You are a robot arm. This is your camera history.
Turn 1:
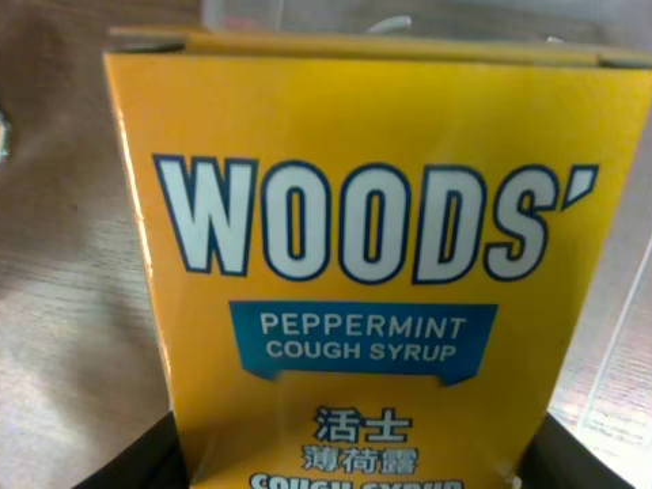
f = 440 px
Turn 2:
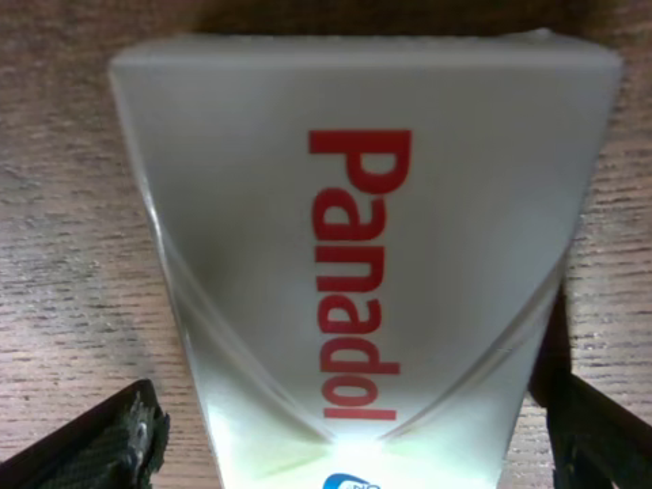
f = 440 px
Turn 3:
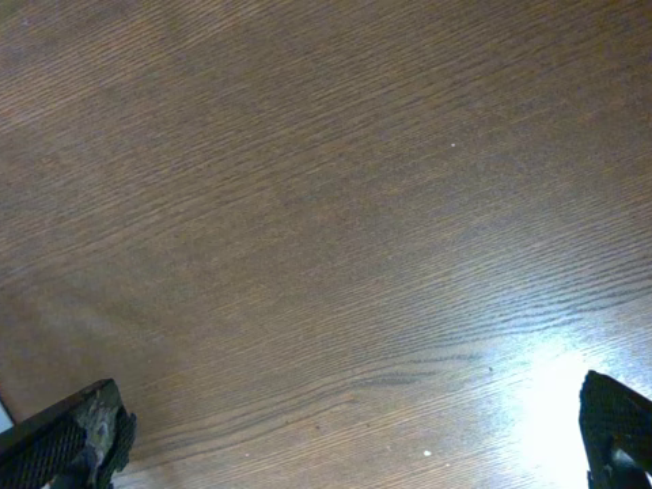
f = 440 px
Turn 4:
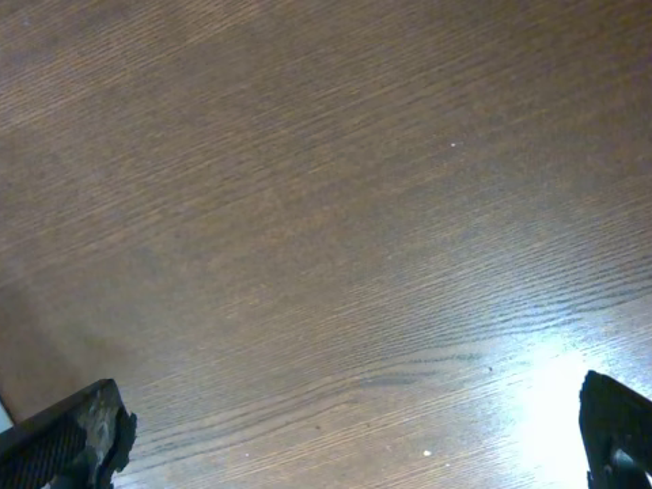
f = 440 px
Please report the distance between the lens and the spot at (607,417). Around 8.3 centimeters
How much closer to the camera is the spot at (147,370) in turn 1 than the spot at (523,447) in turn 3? 5.6 centimeters
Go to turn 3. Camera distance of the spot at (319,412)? Around 33.0 centimeters
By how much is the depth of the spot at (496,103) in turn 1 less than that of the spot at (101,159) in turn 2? 3.1 centimeters
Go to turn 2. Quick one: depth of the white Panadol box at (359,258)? Around 5.3 centimeters
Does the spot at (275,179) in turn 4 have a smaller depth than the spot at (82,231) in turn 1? No
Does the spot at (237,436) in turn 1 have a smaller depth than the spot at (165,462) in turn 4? Yes
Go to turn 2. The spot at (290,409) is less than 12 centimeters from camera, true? Yes
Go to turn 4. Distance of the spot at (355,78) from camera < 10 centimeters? No
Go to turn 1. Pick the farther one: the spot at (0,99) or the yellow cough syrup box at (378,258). The spot at (0,99)
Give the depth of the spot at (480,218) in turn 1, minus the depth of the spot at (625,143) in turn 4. -23.5 centimeters
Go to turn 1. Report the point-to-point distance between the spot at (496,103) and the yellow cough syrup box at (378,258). Around 2.1 centimeters
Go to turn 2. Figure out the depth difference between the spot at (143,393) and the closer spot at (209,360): Around 2.6 centimeters
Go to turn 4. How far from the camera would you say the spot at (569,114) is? Around 28.4 centimeters
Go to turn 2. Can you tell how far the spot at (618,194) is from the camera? Around 7.1 centimeters
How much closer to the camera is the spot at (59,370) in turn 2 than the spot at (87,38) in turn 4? 18.7 centimeters
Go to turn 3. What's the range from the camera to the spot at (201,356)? Around 32.7 centimeters
